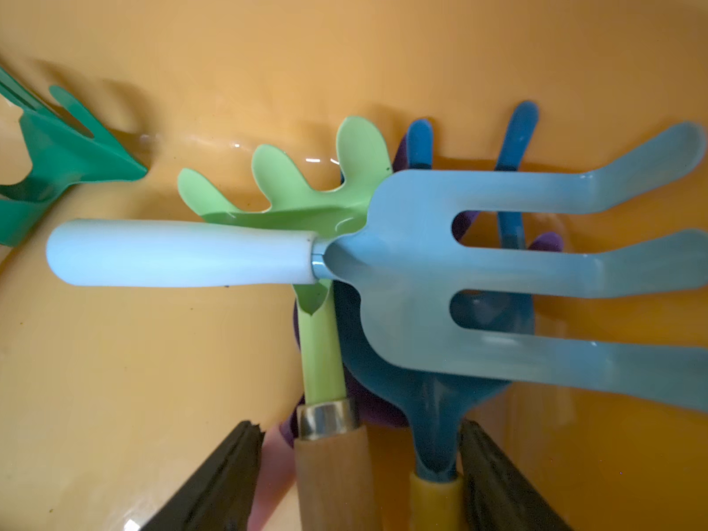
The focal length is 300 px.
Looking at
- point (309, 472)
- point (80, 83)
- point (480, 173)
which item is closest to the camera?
point (309, 472)

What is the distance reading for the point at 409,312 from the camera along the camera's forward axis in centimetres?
9.0

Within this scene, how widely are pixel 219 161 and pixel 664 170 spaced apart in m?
0.162

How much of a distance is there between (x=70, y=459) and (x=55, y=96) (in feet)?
0.455

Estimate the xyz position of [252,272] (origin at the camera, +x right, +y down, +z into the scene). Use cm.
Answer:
(-3.0, 0.2, 8.9)

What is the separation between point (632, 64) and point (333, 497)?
5.18 inches

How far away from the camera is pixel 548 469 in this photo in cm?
10.3

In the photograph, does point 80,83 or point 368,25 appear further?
point 80,83

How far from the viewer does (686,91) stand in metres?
0.084

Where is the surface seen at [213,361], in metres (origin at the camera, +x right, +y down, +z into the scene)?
(-0.056, 0.036, 0.119)

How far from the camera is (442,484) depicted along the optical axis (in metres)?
0.079

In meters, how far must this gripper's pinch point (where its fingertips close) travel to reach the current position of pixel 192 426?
0.064

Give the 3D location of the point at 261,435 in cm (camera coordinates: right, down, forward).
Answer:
(-3.1, 5.4, 10.1)

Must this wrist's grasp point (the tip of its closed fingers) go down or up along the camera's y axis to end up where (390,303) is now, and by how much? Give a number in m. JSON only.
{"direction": "up", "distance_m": 0.040}

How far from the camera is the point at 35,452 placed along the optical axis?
0.376ft

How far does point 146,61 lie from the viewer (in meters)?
0.112

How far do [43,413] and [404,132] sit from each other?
0.579 ft

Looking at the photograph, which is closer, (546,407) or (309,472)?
(309,472)

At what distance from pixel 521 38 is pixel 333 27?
0.055 metres

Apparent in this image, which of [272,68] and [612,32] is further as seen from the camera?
[272,68]

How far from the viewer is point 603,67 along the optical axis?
0.085 metres

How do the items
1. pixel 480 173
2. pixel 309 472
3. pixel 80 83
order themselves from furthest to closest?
pixel 80 83 > pixel 480 173 > pixel 309 472

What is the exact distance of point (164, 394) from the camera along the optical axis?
0.117 m

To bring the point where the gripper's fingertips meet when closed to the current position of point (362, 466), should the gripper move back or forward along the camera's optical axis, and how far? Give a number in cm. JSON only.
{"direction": "back", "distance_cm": 2.0}

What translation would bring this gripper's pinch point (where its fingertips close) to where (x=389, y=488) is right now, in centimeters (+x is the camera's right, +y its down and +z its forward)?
(1.3, 2.1, 0.9)

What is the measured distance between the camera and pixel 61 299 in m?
0.127

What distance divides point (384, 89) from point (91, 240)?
10.5 centimetres
